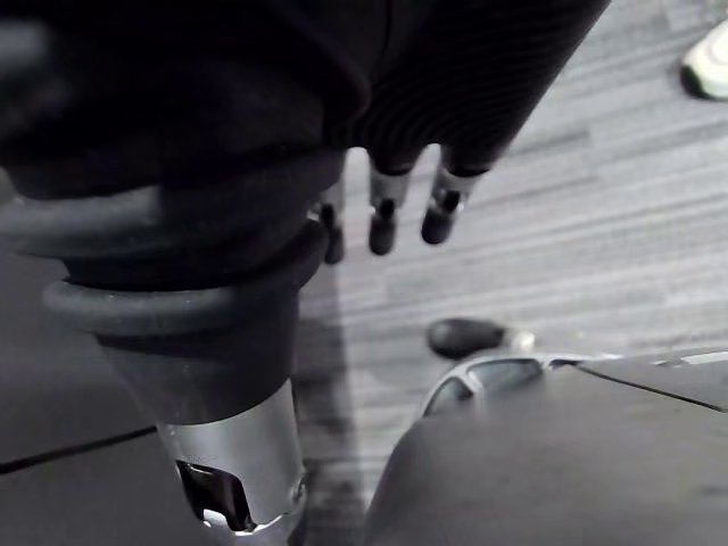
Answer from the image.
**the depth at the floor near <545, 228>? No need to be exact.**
21 inches

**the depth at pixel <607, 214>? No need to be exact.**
20 inches

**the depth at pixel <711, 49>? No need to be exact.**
18 inches

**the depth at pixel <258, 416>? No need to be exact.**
3 inches

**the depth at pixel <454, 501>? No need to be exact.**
3 inches

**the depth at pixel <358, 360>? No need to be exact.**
23 inches

